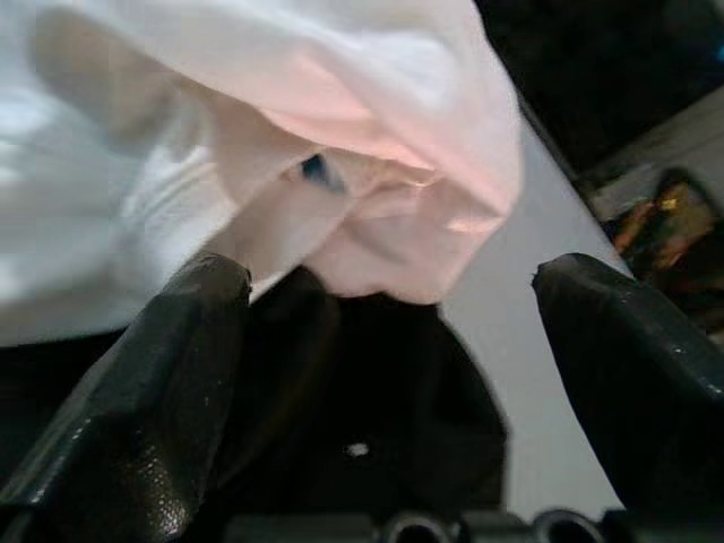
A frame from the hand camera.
Query: What distance separates the white garment near (282, 137) from the spot at (183, 154)?
Result: about 2.5 cm
Query: What distance separates the spot at (239, 304) from the spot at (283, 267)?
Result: about 5.4 cm
Query: What distance separates the spot at (347, 198) from the spot at (629, 341)?
Result: about 9.1 cm
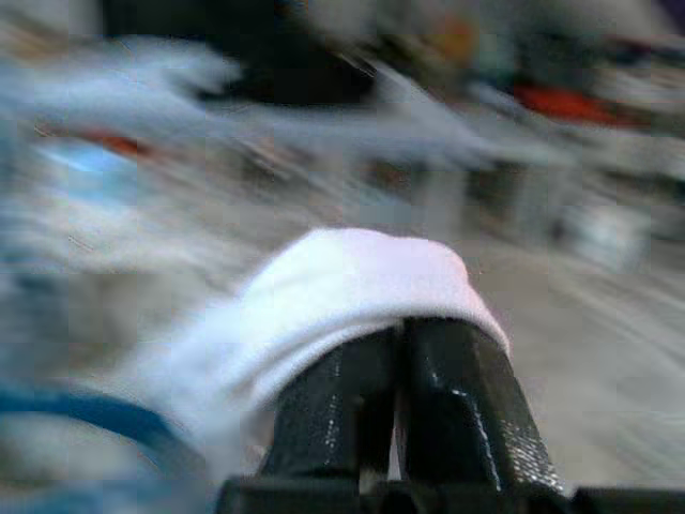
Query: What distance separates the spot at (141, 72) from the white cloth near (354, 283)?
Result: about 99.4 cm
Query: What distance separates the spot at (264, 374) from the spot at (378, 94)?
Result: about 77.1 cm
Query: What distance separates the spot at (197, 89) from the spot at (332, 330)?
Result: about 73.6 cm
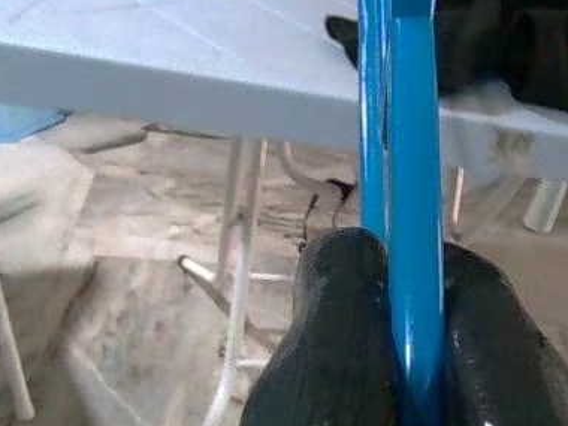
Query: What distance separates the blue bar near (401, 166) from the spot at (78, 78)?
Result: about 36.9 cm
Query: What distance separates the spot at (82, 215) from the spot at (538, 147)?
Result: about 119.1 cm
Query: What distance separates the spot at (204, 266) from the spot at (320, 26)?
Result: about 87.1 cm
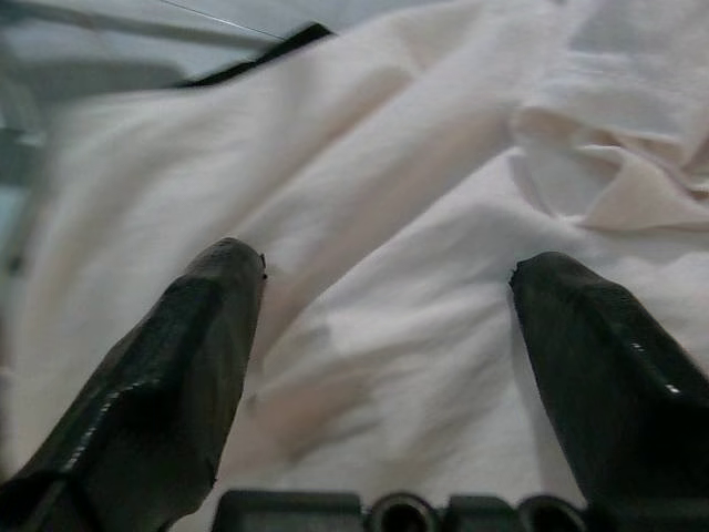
Query: What distance separates the shirt near (422, 222) from the spot at (90, 196)?
Result: about 8.3 cm
Query: What distance separates the spot at (568, 432) from the spot at (466, 242)?
Result: about 4.5 cm
Query: What distance separates the spot at (514, 140) from the spot at (499, 447)?
Result: about 7.1 cm
